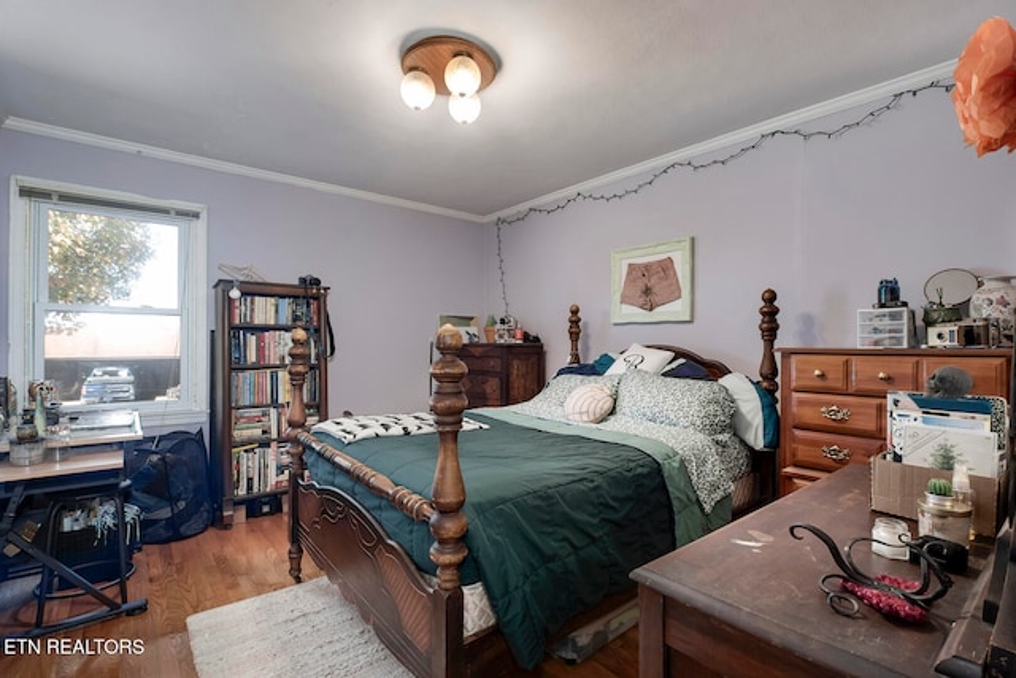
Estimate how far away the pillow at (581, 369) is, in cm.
365.3
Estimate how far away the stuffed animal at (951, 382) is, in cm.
101.9
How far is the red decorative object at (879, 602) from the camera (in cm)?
64.6
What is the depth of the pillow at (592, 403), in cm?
281.7
